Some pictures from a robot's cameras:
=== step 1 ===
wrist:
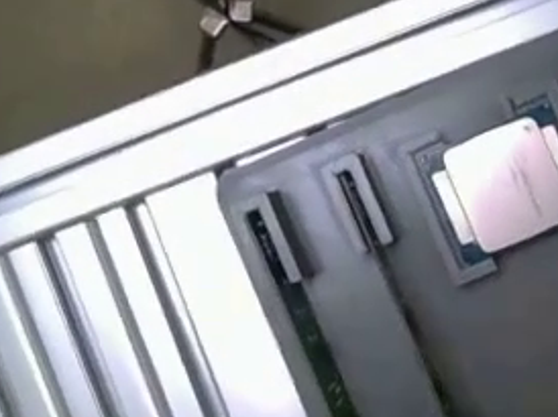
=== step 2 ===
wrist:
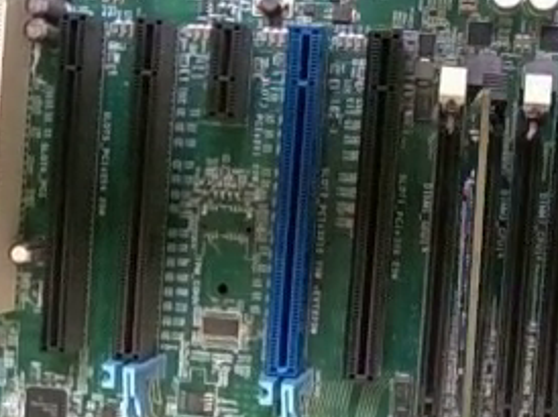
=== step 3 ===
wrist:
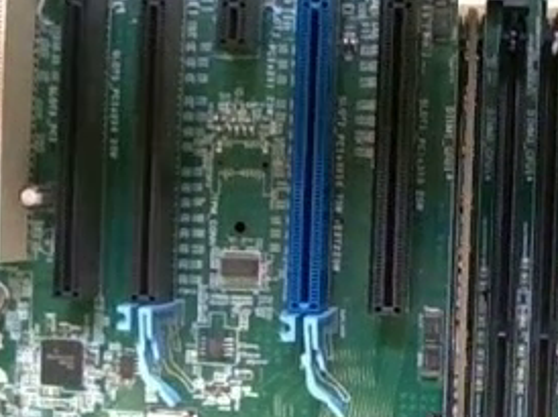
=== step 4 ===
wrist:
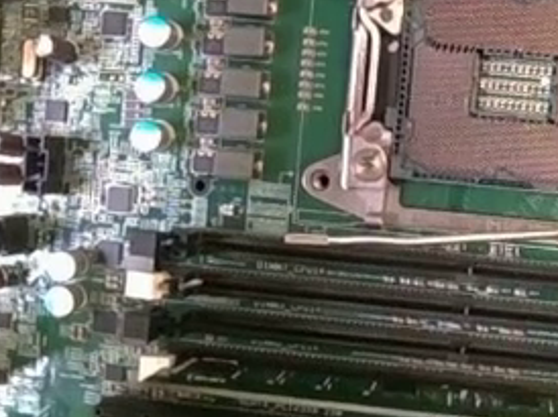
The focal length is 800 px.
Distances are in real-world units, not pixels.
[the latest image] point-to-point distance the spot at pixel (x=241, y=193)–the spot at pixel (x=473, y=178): 6.1 cm
